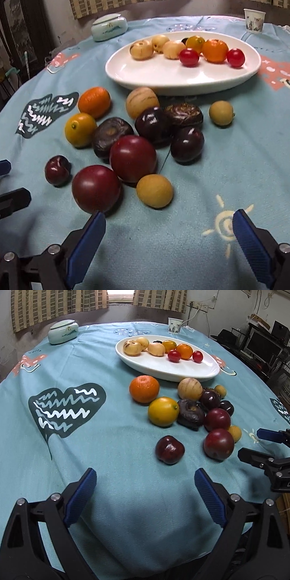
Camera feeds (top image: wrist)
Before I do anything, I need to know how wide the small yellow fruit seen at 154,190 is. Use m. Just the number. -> 0.029
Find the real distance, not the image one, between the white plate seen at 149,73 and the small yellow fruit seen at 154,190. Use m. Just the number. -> 0.213
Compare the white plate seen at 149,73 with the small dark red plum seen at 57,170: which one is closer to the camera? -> small dark red plum
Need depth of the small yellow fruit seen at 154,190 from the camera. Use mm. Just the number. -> 128
